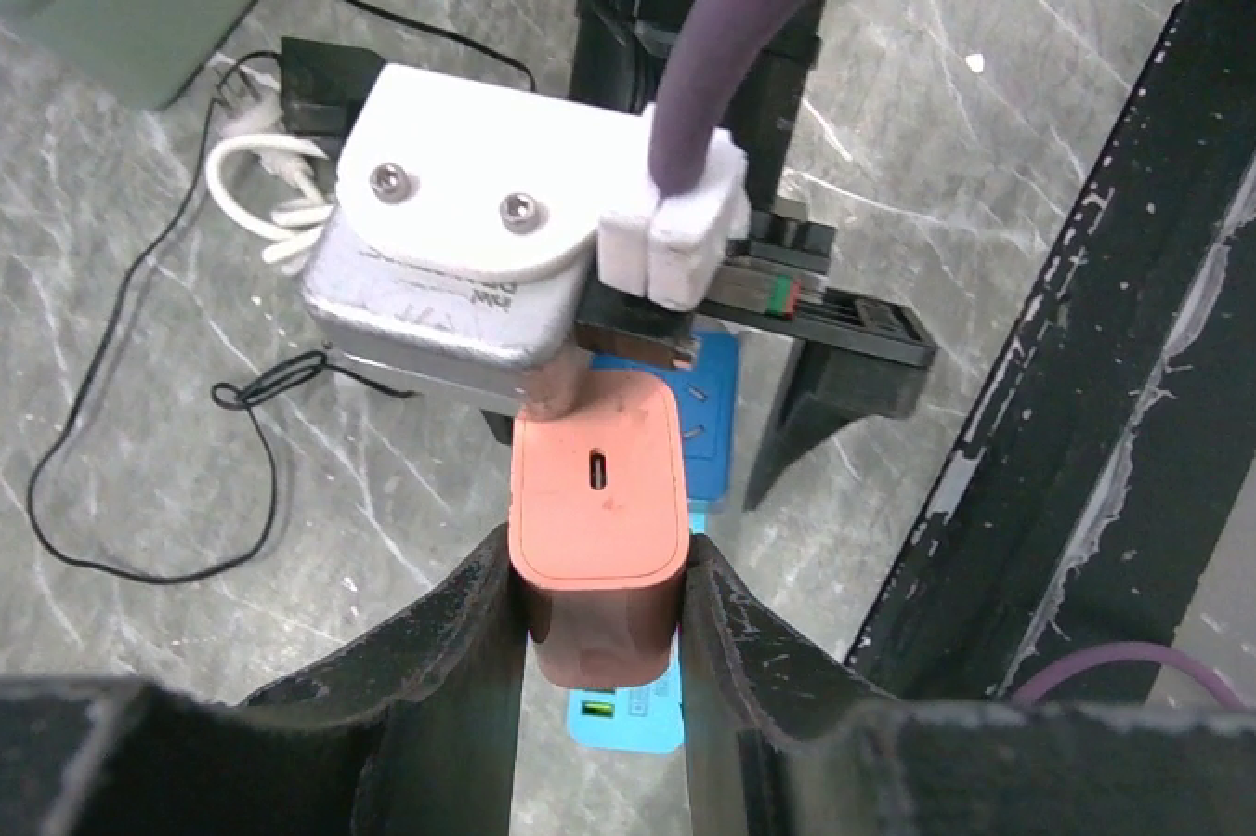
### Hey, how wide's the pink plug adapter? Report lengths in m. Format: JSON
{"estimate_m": 0.027}

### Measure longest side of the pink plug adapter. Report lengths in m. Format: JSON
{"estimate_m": 0.058}

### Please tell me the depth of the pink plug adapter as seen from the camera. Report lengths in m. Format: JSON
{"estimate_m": 0.124}

